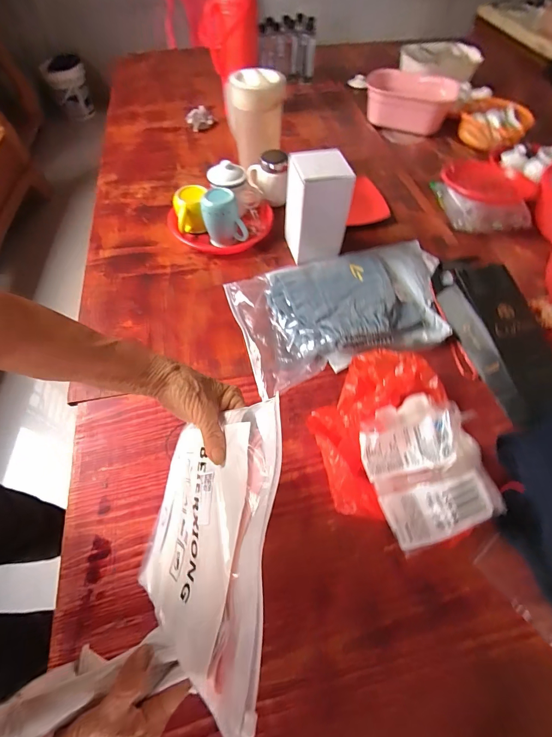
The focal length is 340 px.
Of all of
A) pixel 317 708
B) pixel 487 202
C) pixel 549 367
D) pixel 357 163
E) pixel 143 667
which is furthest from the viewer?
pixel 357 163

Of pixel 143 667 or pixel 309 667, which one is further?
pixel 309 667

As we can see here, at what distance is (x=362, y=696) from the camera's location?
41.0 cm

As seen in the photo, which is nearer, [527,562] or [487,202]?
[527,562]

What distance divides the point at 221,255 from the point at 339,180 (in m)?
0.31

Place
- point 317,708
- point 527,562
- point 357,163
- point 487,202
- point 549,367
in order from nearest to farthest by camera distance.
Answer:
point 317,708 → point 527,562 → point 549,367 → point 487,202 → point 357,163

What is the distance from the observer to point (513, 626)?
1.463 ft

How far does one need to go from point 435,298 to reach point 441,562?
509 mm

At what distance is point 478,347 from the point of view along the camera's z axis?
26.26 inches

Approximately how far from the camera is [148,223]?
878mm

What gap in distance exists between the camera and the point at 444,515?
1.435 feet

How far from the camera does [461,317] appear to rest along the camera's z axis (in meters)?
0.70

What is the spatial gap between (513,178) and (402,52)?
2.931 ft

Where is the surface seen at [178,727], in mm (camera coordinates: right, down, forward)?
(-115, 423, 395)

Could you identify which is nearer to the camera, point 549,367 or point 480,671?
point 480,671

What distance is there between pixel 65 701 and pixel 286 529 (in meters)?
0.30

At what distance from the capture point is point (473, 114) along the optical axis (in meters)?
1.15

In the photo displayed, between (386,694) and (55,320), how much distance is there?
57.0 centimetres

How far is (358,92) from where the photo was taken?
1.45m

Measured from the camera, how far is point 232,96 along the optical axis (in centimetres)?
81.6

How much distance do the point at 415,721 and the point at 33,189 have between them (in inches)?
92.24

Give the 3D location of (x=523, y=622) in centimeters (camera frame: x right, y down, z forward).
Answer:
(33.2, 34.0, 44.9)

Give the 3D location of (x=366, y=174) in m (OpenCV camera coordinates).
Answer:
(0.260, -0.553, 0.958)
